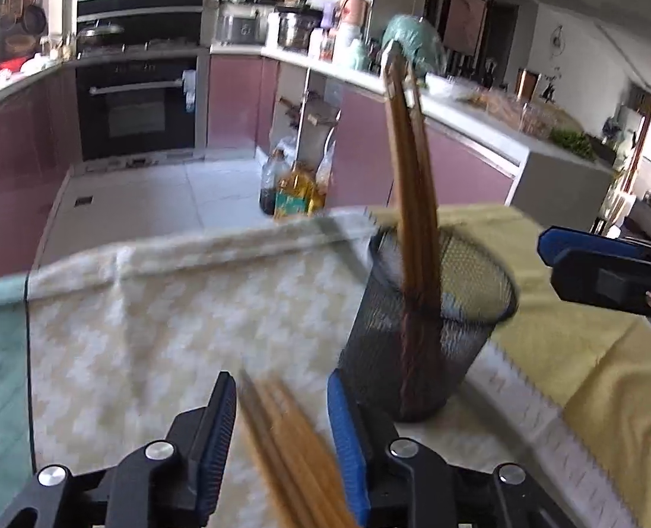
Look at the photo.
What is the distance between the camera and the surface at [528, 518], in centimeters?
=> About 5.3 centimeters.
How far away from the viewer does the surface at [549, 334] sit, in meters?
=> That's 0.310 meters.
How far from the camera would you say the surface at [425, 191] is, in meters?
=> I'd say 0.208 meters.
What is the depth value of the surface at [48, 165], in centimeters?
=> Around 142.3 centimeters.
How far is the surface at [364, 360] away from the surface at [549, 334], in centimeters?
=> About 22.8 centimeters, straight-line.
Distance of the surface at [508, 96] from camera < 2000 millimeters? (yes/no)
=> Yes.
